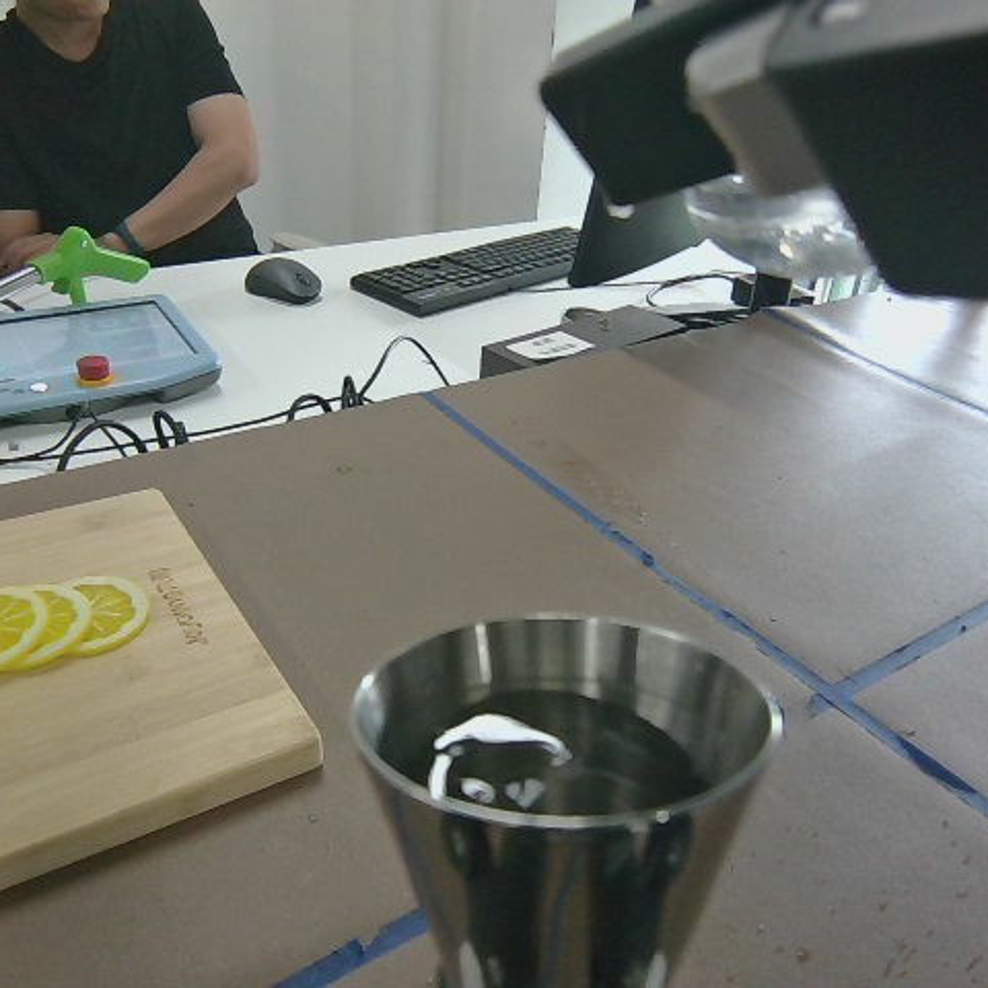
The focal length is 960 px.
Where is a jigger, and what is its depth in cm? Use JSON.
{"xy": [565, 762], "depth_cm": 14.5}
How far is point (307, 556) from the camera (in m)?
0.555
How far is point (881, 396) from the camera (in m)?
0.810
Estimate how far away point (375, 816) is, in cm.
39.7
